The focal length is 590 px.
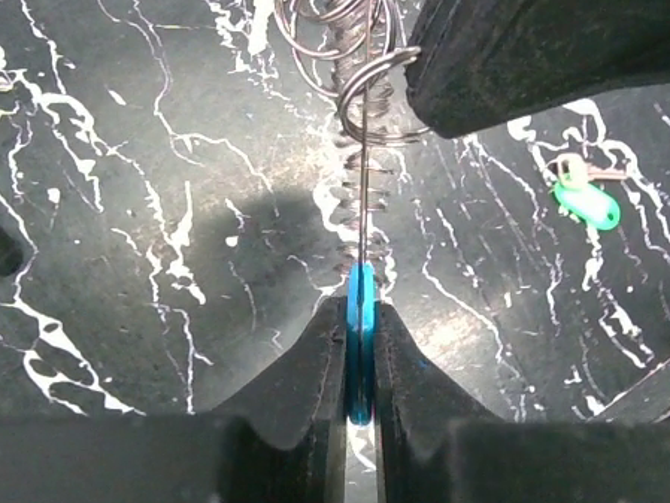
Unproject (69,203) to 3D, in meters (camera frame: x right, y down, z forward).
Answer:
(-0.134, -0.024, 0.302)

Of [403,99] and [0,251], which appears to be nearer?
[0,251]

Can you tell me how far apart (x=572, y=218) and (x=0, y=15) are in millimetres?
339

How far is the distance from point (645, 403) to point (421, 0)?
0.29 meters

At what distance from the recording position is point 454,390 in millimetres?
88

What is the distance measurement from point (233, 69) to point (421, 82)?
0.847 feet

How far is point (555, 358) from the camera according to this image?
0.35m

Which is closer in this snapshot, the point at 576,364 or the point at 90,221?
the point at 90,221

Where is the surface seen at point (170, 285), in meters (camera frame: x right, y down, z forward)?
(-0.084, 0.018, 0.308)

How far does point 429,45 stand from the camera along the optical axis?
83 millimetres

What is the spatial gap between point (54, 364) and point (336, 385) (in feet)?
0.79

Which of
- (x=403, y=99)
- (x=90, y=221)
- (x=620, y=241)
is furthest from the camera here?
(x=620, y=241)

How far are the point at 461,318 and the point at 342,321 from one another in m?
0.22

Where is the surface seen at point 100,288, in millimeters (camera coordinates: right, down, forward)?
(-118, 19, 301)

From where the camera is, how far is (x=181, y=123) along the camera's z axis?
0.32 metres

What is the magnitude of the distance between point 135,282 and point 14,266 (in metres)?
0.06

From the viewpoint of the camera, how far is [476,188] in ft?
1.14

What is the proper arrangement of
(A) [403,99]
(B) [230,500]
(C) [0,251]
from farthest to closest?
(A) [403,99] → (C) [0,251] → (B) [230,500]

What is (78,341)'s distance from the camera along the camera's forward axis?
29.7 centimetres

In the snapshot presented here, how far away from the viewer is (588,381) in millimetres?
351

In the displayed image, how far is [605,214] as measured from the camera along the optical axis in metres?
0.36

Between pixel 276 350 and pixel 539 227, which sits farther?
pixel 539 227

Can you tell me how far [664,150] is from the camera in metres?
0.38
